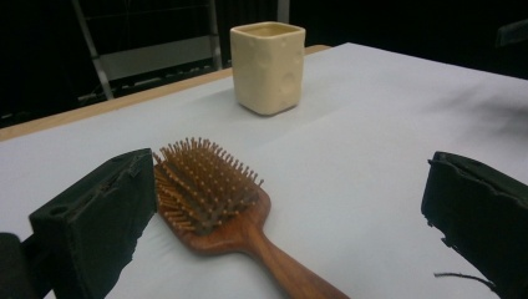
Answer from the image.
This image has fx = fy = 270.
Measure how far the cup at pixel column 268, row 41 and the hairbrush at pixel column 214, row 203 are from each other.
approximately 21.0 centimetres
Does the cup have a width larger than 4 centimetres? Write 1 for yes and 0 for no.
1
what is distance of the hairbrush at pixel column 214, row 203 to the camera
approximately 21.5 centimetres
